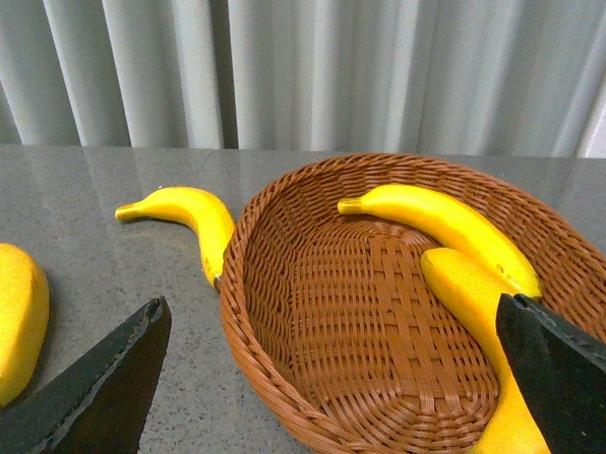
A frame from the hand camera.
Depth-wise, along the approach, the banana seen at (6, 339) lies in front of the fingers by one hundred six millimetres.
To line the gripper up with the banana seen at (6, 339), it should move one hundred eighty-nine millimetres left and one hundred twenty-nine millimetres down.
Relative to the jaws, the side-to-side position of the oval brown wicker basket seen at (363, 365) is forty-one millimetres right.
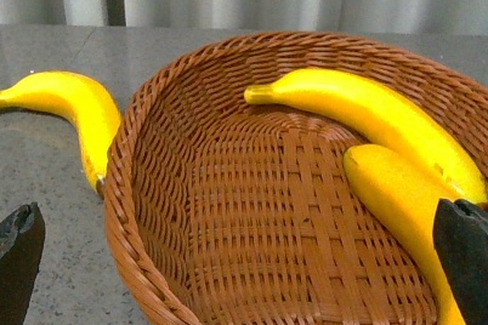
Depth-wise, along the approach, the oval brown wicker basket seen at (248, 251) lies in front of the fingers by one hundred twenty-seven millimetres.
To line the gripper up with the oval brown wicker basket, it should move twenty-nine millimetres right and one hundred forty-seven millimetres down.
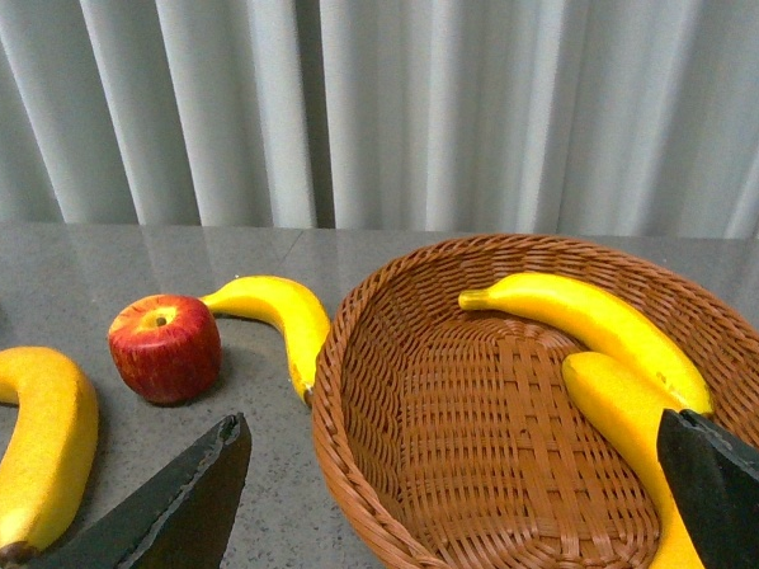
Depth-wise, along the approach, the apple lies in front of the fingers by one hundred ninety-six millimetres.
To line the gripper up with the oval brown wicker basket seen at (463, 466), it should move twenty-eight millimetres right and one hundred forty-seven millimetres down.
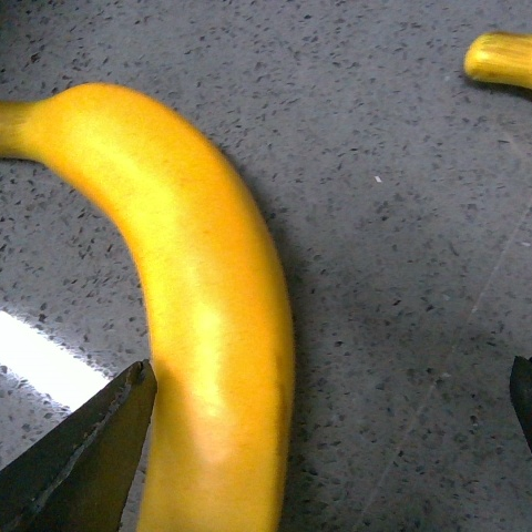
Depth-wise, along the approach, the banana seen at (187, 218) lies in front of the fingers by thirty-one millimetres.
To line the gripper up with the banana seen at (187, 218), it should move thirty-three millimetres left and twenty-four millimetres up.
